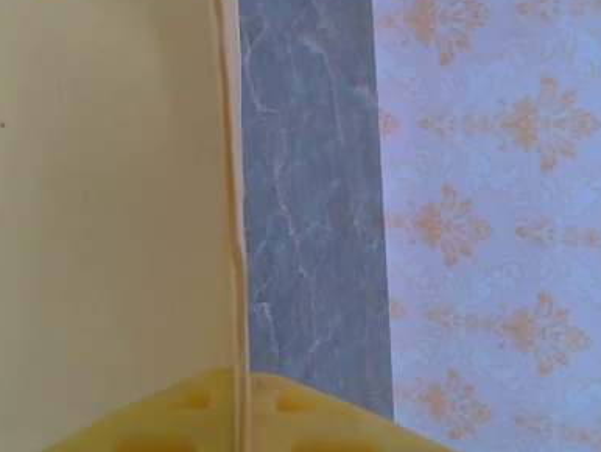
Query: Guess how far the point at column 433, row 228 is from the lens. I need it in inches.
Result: ~17.4 in
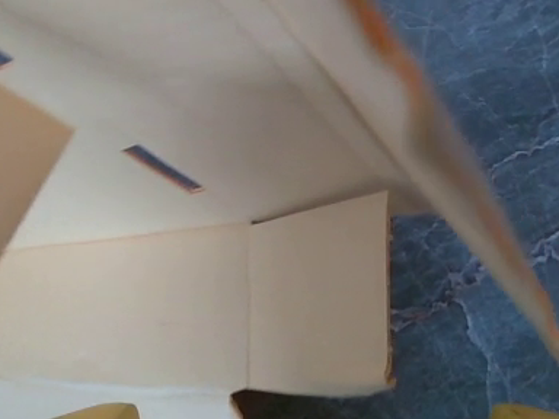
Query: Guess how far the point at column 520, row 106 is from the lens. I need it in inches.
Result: ~4.7 in
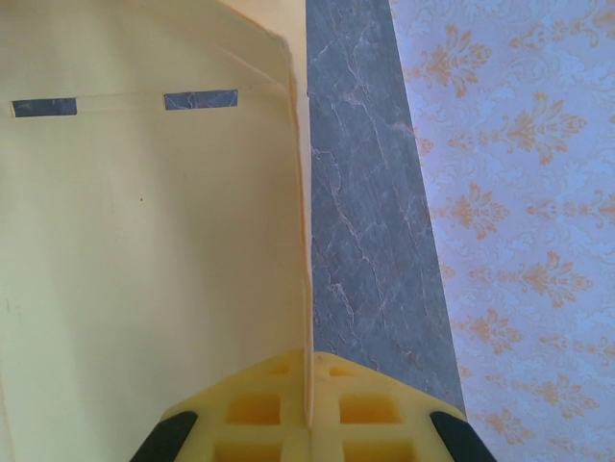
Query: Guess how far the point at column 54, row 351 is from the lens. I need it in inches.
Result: ~5.5 in
